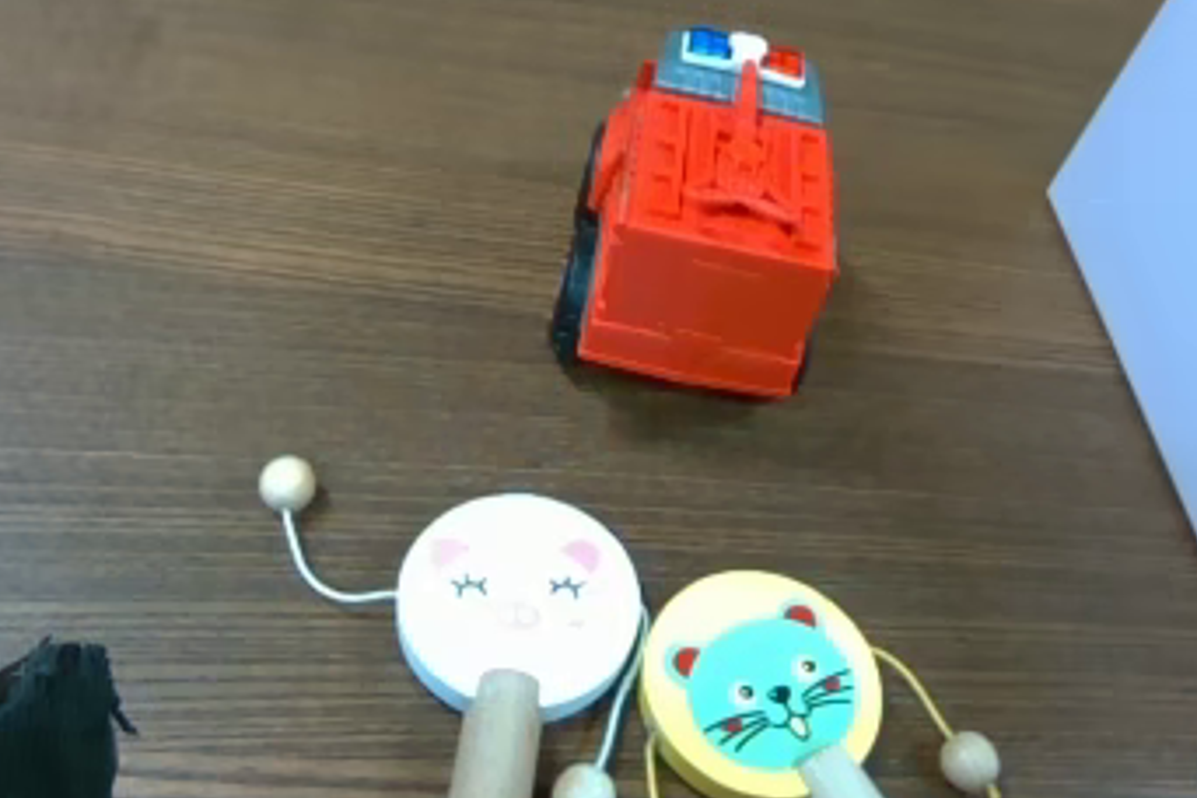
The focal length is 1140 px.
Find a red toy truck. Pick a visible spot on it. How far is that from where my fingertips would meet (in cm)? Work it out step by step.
Where the fingertips would meet: pixel (654, 702), depth ≈ 9.5 cm
Red toy truck: pixel (701, 267), depth ≈ 23.6 cm
Forward = object depth - fingertip depth = 23.6 - 9.5 = 14.1 cm
Right of the fingertips ≈ 0.8 cm
Down from the fingertips ≈ -4.0 cm
Total distance = √(forward² + right² + down²) = √(14.1² + 0.8² + (-4.0)²) = 14.7 cm
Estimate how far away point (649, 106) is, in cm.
25.6
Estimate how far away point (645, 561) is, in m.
0.25
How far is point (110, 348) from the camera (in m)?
0.26
